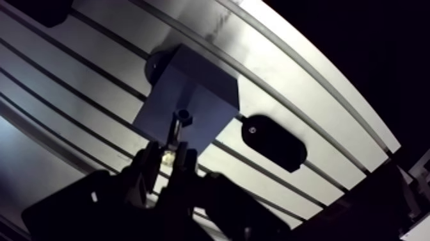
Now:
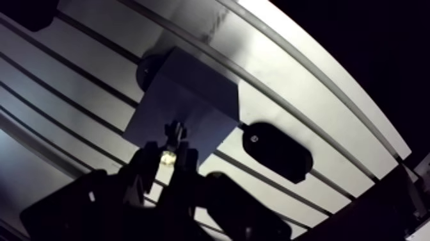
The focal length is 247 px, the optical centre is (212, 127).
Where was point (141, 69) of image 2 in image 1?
[150, 64]
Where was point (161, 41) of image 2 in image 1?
[168, 39]
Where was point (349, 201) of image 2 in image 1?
[342, 193]
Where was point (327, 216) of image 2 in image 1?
[321, 209]
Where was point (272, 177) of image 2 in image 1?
[269, 168]
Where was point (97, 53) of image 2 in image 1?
[108, 48]
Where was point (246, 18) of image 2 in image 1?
[247, 19]
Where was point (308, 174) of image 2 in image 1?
[302, 165]
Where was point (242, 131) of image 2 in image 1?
[241, 123]
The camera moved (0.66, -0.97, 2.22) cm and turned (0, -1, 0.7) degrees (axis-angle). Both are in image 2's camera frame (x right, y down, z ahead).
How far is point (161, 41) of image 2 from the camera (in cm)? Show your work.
Match in image 1: (168, 39)
Lens distortion: too large to triangulate
Estimated depth ≈ 22.8 cm
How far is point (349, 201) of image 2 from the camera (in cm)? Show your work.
Match in image 1: (342, 193)
Lens distortion: too large to triangulate
Estimated depth ≈ 34.3 cm
